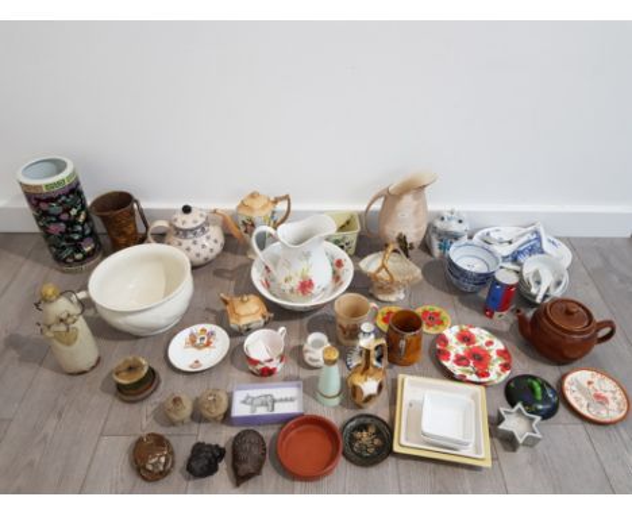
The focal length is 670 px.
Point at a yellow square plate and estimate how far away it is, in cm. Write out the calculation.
Position in the image: (434, 451)
Edges: (397, 395), (490, 454)
Size in pixels = √((490 − 397)² + (454 − 395)²) = 110 px
True size ≈ 20.9 cm
Distance from the camera = focal length × true size ÷ size in pixels = 670 × 20.9 ÷ 110 = 127.3 cm
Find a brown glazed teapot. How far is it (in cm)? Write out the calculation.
Position in the image: (563, 330)
Edges: (519, 326), (613, 334)
Size in pixels = √((613 − 519)² + (334 − 326)²) = 94 px
True size ≈ 19.9 cm
Distance from the camera = focal length × true size ÷ size in pixels = 670 × 19.9 ÷ 94 = 141.8 cm
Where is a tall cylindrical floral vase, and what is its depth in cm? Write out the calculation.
Position in the image: (61, 211)
Edges: (39, 158), (84, 268)
Size in pixels = √((84 − 39)² + (268 − 158)²) = 119 px
True size ≈ 29.0 cm
Distance from the camera = focal length × true size ÷ size in pixels = 670 × 29.0 ÷ 119 = 163.3 cm
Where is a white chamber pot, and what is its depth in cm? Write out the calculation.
Position in the image: (142, 288)
Edges: (80, 296), (192, 277)
Size in pixels = √((192 − 80)² + (296 − 277)²) = 114 px
True size ≈ 26.3 cm
Distance from the camera = focal length × true size ÷ size in pixels = 670 × 26.3 ÷ 114 = 154.6 cm
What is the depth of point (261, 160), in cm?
169.1
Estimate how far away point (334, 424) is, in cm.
130.7
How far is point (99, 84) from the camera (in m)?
1.56
